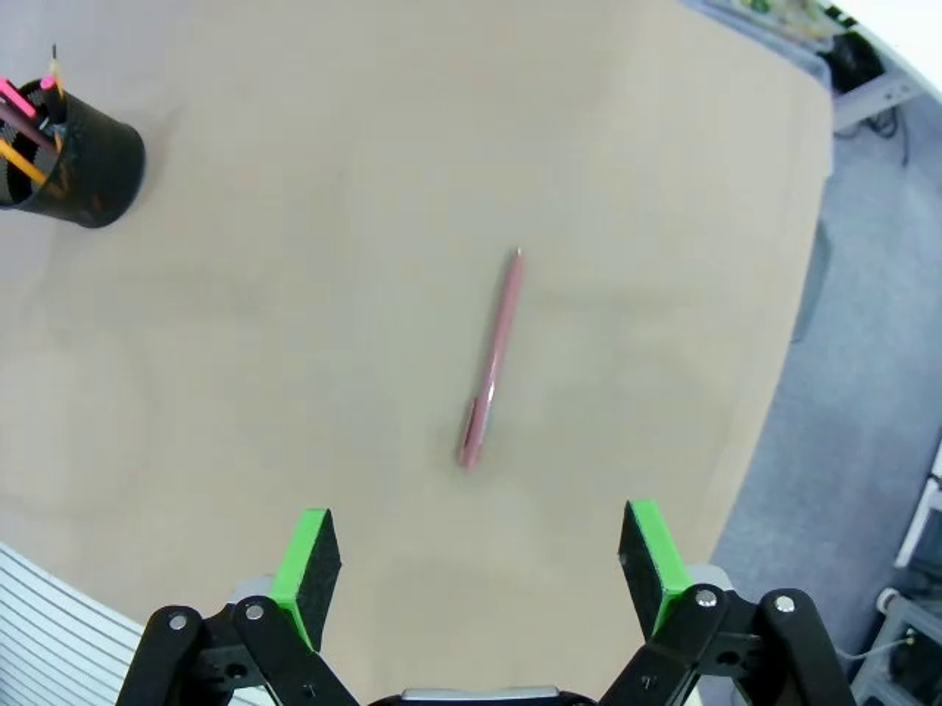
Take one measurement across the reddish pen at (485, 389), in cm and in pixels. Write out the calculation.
Real size ≈ 14.2 cm
Endpoints: (466, 466), (520, 249)
Size in the image = √((520 - 466)² + (466 - 249)²) = 224 px
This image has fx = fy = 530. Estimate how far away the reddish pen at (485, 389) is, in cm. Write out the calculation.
Distance = focal length × real size / size in the image = 530 × 14.2 / 224 = 33.6 cm
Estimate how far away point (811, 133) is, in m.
0.331
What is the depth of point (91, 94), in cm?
30.5
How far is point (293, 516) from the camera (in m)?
0.341
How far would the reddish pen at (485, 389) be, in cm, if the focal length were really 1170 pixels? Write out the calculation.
Distance = focal length × real size / size in the image = 1170 × 14.2 / 224 = 74.2 cm
